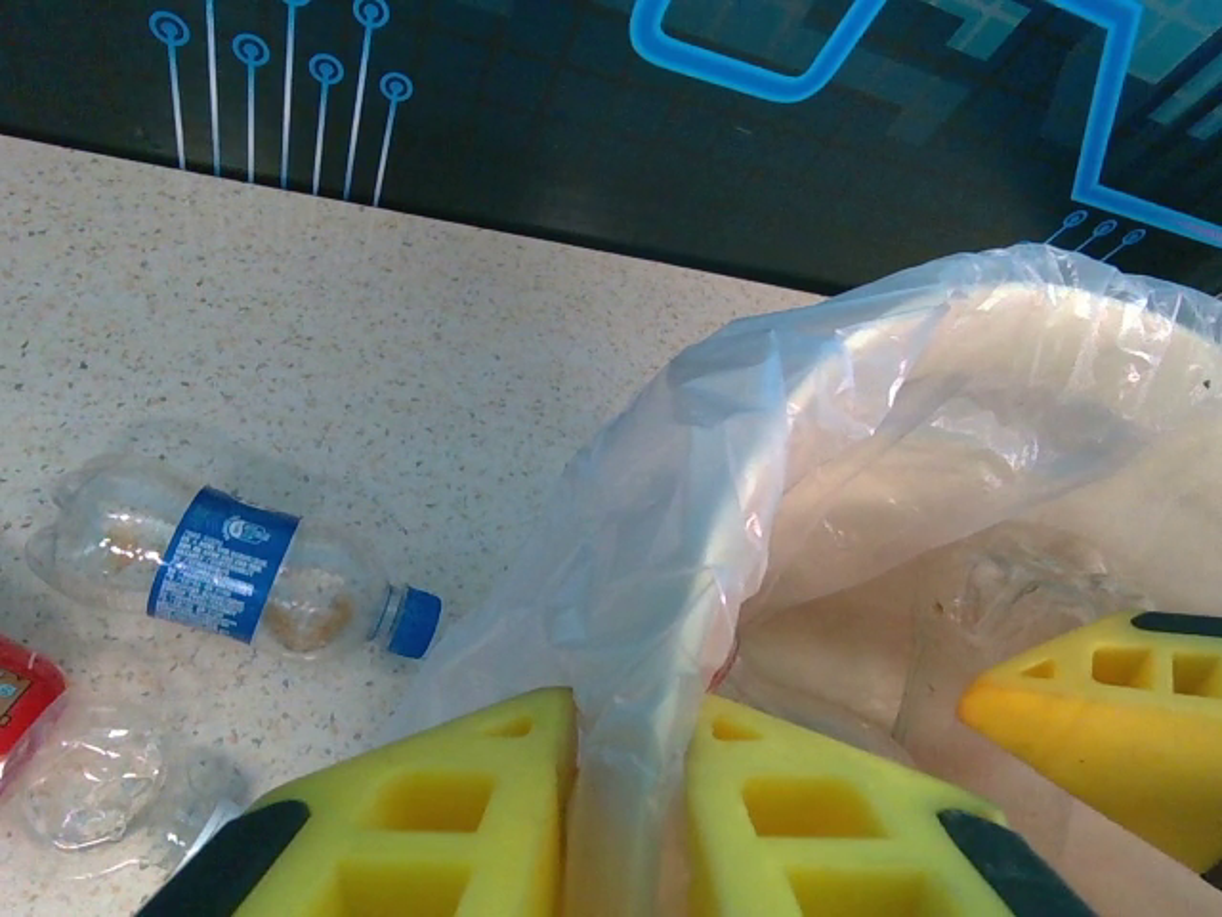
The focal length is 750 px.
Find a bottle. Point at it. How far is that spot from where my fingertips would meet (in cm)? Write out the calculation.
Where the fingertips would meet: pixel (621, 730), depth ≈ 9.3 cm
Bottle: pixel (142, 539), depth ≈ 28.6 cm
Ahead = object depth − fingertip depth = 28.6 − 9.3 = 19.3 cm
Right of the fingertips ≈ -18.3 cm
Down from the fingertips ≈ -0.2 cm
Straight-line distance = √(ahead² + right² + down²) = √(19.3² + (-18.3)² + (-0.2)²) = 26.6 cm
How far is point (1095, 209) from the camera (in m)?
0.58
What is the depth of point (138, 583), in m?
0.29
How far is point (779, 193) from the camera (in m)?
0.52
